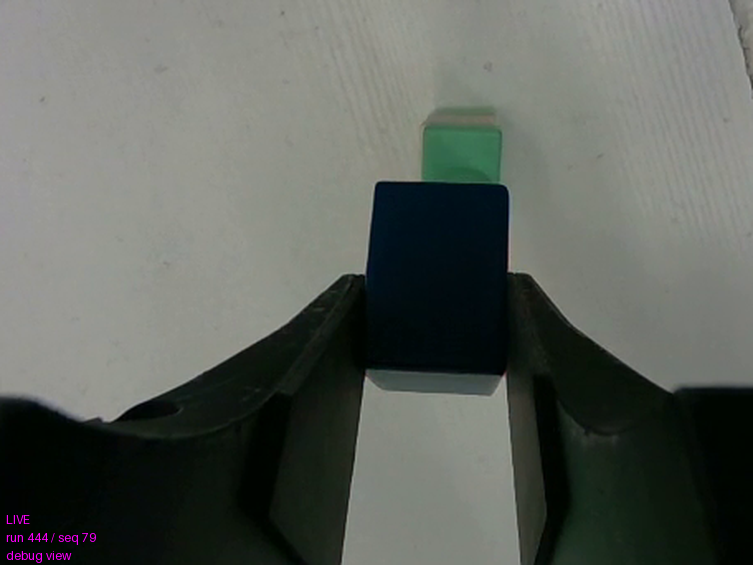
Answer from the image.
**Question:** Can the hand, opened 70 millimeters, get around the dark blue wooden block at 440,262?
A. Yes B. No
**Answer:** A

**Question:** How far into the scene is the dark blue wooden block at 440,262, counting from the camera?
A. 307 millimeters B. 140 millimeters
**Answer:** B

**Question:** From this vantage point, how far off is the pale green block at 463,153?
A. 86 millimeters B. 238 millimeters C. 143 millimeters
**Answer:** B

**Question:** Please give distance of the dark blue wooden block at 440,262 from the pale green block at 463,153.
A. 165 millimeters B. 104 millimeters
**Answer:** B

